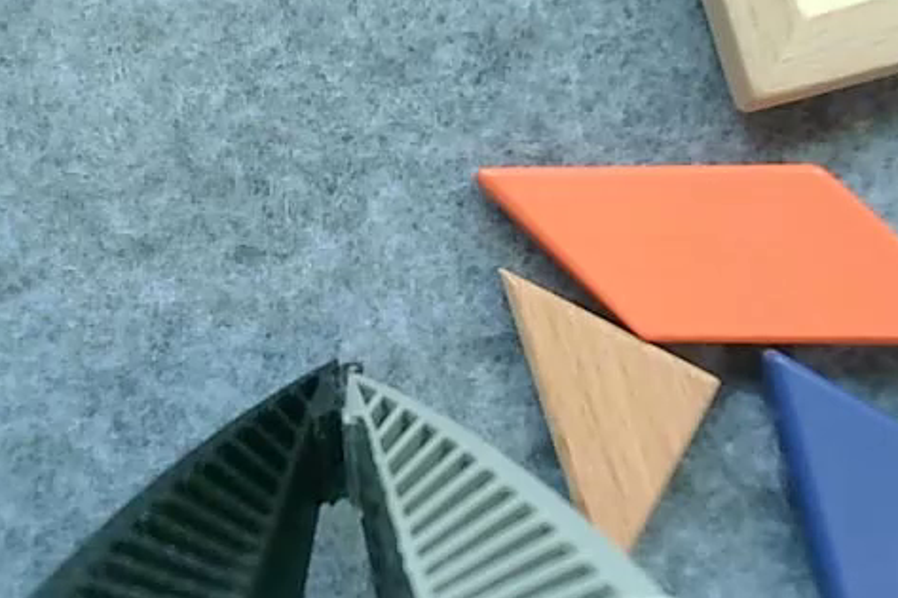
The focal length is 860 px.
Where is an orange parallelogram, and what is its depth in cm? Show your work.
Position in the image: (697, 253)
Edges: (736, 166), (736, 342)
Span in pixels = 342 - 166 = 176 px
Physical span ≈ 2.5 cm
Depth = focal length × physical span / span in pixels = 860 × 2.5 / 176 = 12.2 cm
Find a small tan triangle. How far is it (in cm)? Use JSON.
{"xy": [625, 405], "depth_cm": 12.0}
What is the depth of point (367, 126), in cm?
13.7
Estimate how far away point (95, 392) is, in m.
0.138
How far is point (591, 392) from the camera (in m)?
0.121
